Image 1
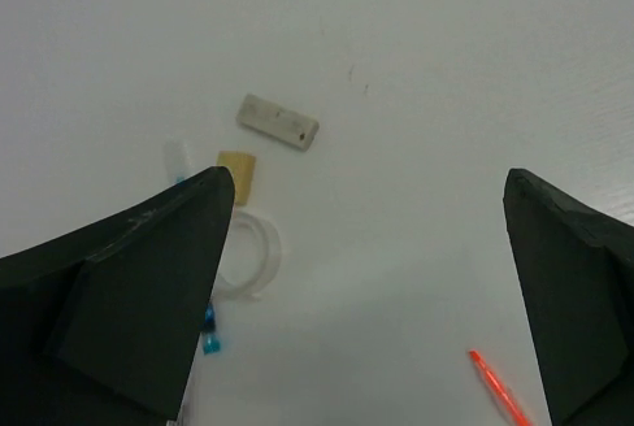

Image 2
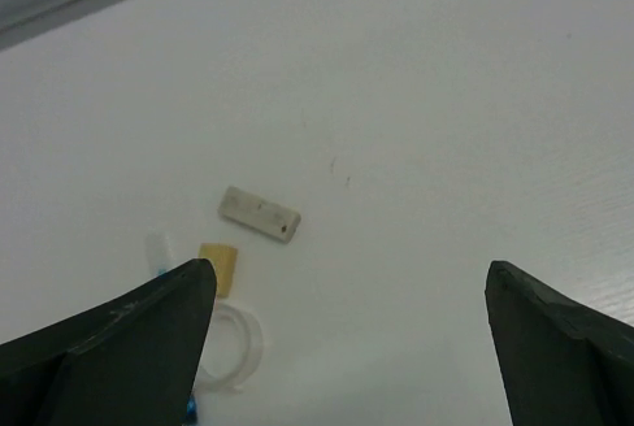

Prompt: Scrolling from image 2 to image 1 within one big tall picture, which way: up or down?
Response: down

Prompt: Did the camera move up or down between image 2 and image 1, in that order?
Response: down

